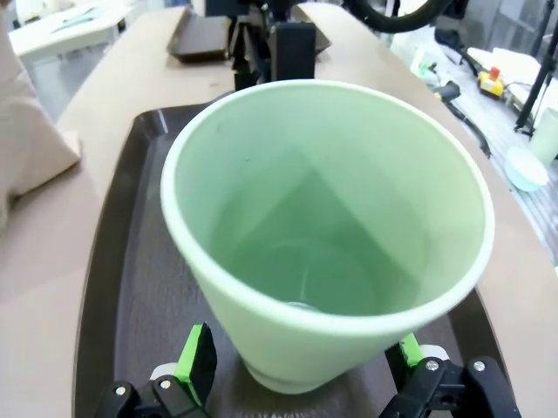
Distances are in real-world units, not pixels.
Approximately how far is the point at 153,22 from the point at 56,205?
0.628 metres

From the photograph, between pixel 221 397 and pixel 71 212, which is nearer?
pixel 221 397

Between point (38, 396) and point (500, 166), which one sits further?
point (500, 166)

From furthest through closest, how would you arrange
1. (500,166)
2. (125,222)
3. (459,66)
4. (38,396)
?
(459,66)
(500,166)
(125,222)
(38,396)

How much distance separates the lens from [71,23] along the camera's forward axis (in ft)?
2.563

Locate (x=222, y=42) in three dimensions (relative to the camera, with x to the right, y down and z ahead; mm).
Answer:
(-108, -329, 539)

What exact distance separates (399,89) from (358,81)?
0.226 feet

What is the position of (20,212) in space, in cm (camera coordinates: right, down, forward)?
(-28.2, -0.2, 26.3)

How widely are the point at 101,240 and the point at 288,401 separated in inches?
7.09

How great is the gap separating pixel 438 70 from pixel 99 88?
873mm

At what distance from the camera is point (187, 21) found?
24.65 inches

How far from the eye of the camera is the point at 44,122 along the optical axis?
248 millimetres

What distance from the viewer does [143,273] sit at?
0.230 meters

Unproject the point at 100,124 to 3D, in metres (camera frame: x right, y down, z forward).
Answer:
(-0.236, -0.118, 0.362)

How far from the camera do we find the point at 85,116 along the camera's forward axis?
0.377 metres

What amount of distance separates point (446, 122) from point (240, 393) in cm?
43.1

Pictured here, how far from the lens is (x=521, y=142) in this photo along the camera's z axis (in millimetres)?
664

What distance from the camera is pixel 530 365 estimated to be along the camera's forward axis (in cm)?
18.6

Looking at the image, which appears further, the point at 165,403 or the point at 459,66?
the point at 459,66

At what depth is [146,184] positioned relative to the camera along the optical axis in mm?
291

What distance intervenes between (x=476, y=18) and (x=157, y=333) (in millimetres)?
3838

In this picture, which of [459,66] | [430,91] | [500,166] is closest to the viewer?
[430,91]

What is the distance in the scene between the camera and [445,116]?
0.418m
